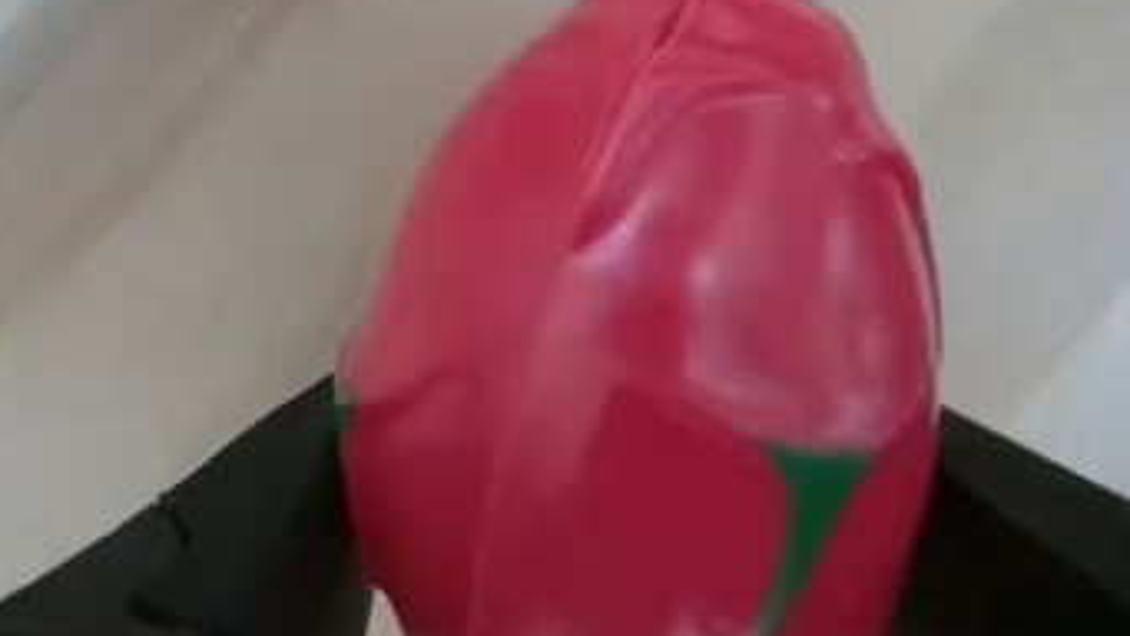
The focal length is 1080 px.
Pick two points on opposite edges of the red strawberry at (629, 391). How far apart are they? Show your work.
Physical span ≈ 4.8 cm
Opposite edges: (354, 523), (931, 247)
Apparent span = √((931 − 354)² + (523 − 247)²) = 640 px
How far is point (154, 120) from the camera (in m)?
0.12
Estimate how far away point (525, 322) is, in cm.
7.2
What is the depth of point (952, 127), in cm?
15.0
